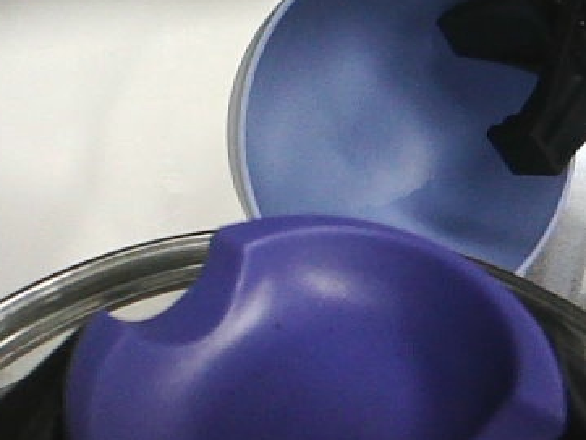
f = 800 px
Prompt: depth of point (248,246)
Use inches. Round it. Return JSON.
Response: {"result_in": 4}

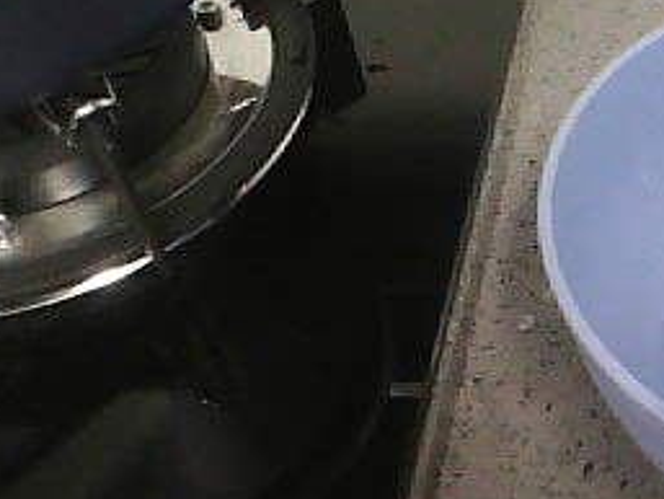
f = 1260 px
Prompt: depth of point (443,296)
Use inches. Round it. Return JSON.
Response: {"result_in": 13}

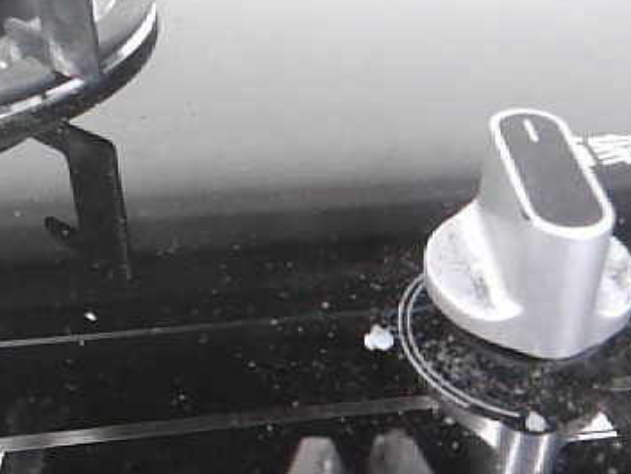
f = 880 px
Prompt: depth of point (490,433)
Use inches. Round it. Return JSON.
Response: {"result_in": 6}

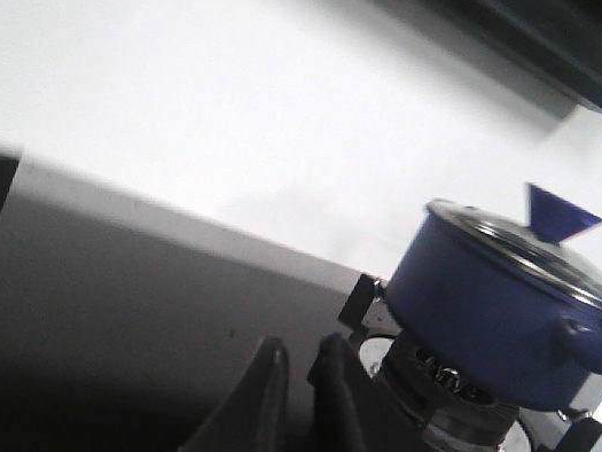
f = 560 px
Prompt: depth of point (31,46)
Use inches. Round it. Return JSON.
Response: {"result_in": 20}

